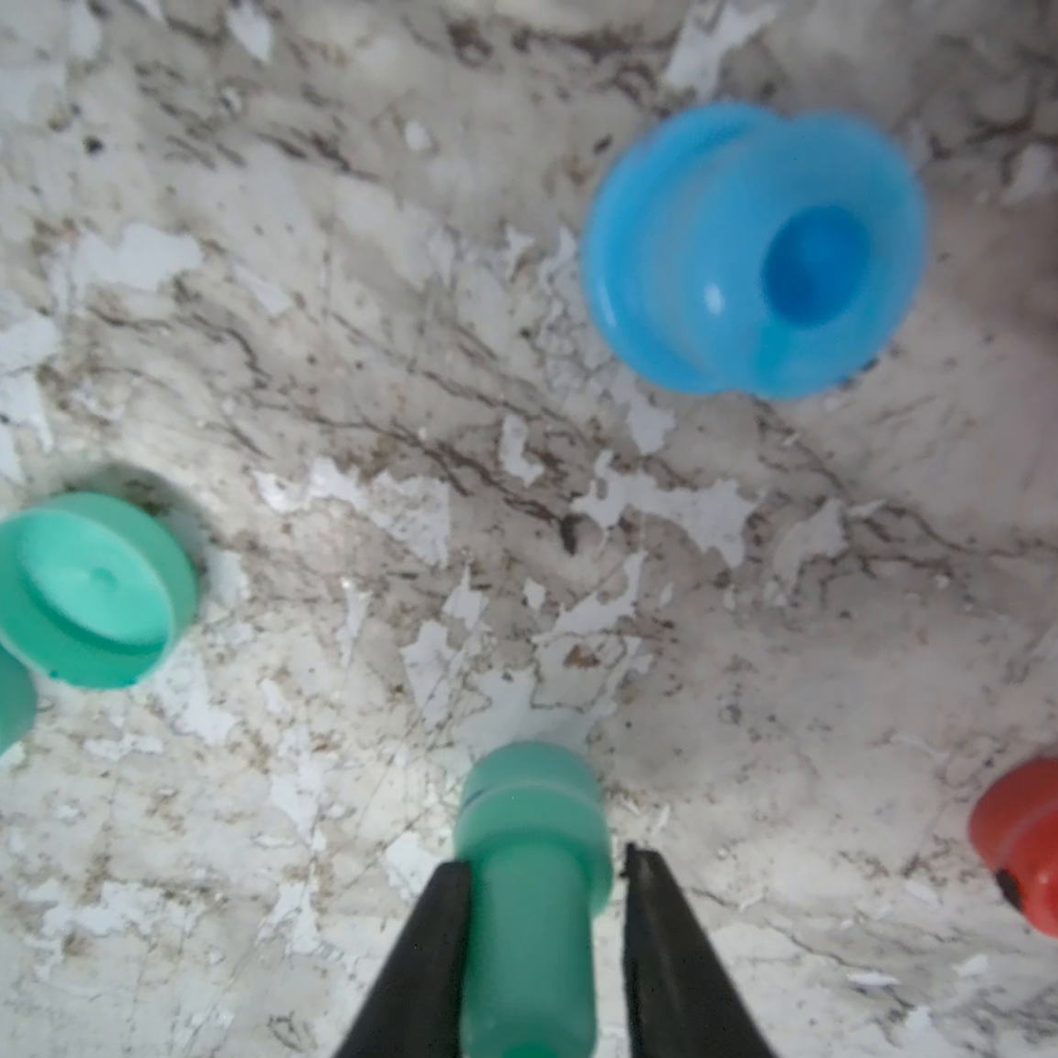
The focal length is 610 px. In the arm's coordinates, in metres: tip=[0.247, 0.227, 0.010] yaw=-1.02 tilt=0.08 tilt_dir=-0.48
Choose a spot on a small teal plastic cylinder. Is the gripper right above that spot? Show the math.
Small teal plastic cylinder: pixel (548, 1002)
Going straight down, the gripper lands at: (529, 800)
Gap right in the image ≈ 0.000 m
Gap up in the image ≈ 0.012 m (measured in the arm's xy plane; from this camera angle, the point appears below the landing spot)
Image right, in the arm's axes = (cos(yaw), sin(yaw)) = (cos(-1.02), sin(-1.02)) = (0.523, -0.852)
Image up, in the arm's axes = (-sin(yaw), cos(yaw)) = (0.852, 0.523)
Move = gap right * image right + gap up * image up = 0.000 * (0.523, -0.852) + 0.012 * (0.852, 0.523) = (0.010, 0.006) m
New position = tip + move = (0.247, 0.227) + (0.010, 0.006) = (0.257, 0.233) m
Length of the move = sqrt(0.010^2 + 0.006^2) = 0.012 m
Lined up (within 0.02 m)? 0.012 < 0.02, so yes
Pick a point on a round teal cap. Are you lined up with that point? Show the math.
Round teal cap: pixel (85, 584)
Going straight down, the gripper lands at: (529, 800)
Gap right in the image ≈ -0.065 m
Gap up in the image ≈ 0.043 m
Image right, in the arm's axes = (cos(yaw), sin(yaw)) = (cos(-1.02), sin(-1.02)) = (0.523, -0.852)
Image up, in the arm's axes = (-sin(yaw), cos(yaw)) = (0.852, 0.523)
Move = gap right * image right + gap up * image up = -0.065 * (0.523, -0.852) + 0.043 * (0.852, 0.523) = (0.003, 0.078) m
New position = tip + move = (0.247, 0.227) + (0.003, 0.078) = (0.250, 0.305) m
Length of the move = sqrt(0.003^2 + 0.078^2) = 0.078 m
Lined up (within 0.02 m)? 0.078 >= 0.02, so no
